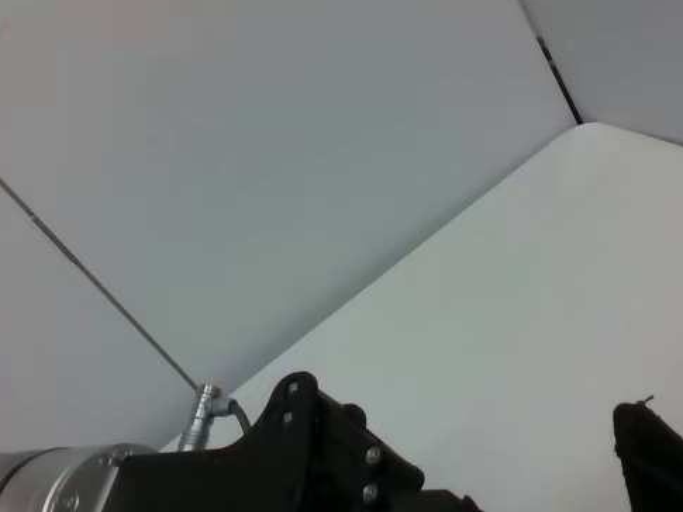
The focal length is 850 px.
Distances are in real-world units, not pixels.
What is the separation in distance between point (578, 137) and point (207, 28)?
0.316 metres

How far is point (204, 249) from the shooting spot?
0.686 metres

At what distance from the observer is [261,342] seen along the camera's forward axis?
732mm

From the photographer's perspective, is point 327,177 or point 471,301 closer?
point 471,301

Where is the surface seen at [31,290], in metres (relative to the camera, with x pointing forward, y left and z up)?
(0.650, 0.236, -0.026)

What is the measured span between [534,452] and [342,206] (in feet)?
0.972

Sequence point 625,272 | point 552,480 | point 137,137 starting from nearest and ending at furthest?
point 552,480, point 625,272, point 137,137

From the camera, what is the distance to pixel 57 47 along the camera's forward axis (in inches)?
23.43

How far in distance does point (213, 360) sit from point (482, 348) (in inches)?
10.01

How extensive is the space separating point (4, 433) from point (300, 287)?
26.5 centimetres

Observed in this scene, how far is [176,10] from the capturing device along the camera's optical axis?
2.012 feet

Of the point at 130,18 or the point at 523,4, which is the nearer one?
the point at 130,18

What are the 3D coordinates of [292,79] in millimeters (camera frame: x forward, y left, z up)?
(660, 38, 136)

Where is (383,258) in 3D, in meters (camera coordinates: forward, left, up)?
(0.742, -0.037, -0.002)

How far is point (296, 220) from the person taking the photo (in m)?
0.704

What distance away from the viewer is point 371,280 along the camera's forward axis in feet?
2.450

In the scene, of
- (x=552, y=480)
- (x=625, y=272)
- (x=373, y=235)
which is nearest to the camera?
(x=552, y=480)

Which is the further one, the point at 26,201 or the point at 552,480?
the point at 26,201

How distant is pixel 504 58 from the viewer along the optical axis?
2.343 ft

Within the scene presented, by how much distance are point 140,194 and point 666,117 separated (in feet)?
1.291

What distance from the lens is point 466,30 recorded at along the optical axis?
694mm

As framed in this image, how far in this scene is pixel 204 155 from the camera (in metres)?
0.658

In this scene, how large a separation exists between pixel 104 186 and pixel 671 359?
410 millimetres
